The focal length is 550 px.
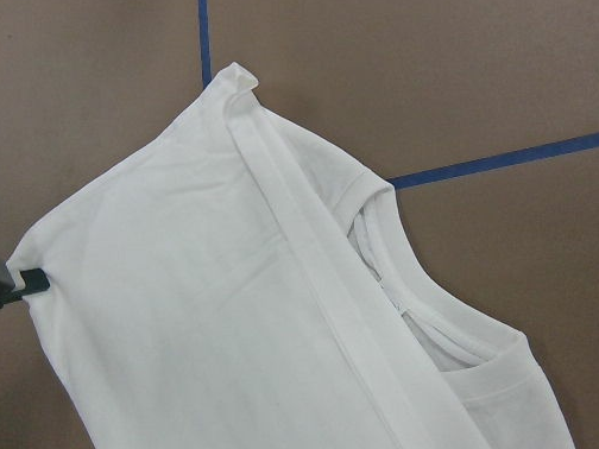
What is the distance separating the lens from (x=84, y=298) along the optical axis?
0.521 meters

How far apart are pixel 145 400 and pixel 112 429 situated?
0.044 m

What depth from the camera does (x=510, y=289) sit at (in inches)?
14.80

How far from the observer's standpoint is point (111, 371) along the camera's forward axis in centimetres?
51.0

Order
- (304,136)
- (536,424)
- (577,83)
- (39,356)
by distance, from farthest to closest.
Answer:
(39,356)
(304,136)
(577,83)
(536,424)

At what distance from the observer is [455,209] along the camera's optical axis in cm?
40.1

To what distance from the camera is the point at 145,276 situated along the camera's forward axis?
50.2cm

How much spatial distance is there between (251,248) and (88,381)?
20.7cm

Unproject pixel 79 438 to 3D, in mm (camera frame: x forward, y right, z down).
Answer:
(507, -200, 195)

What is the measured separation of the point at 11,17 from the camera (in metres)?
0.669

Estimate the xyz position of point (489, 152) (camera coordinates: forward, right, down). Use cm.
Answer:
(39.9, 13.9, -5.3)

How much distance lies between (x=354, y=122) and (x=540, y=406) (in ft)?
0.821

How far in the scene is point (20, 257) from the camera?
0.549 metres

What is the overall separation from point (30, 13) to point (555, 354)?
66.0 centimetres

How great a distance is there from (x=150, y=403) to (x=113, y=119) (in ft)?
0.925

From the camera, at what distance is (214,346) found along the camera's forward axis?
0.463 meters

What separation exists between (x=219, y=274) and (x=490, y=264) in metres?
0.222

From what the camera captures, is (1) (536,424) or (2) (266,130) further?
(2) (266,130)

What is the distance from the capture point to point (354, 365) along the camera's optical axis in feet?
1.327

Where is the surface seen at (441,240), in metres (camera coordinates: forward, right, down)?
(0.402, 0.105, 0.012)

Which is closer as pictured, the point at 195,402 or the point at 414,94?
the point at 414,94

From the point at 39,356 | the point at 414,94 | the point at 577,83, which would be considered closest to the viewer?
the point at 577,83

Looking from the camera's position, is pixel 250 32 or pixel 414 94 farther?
pixel 250 32
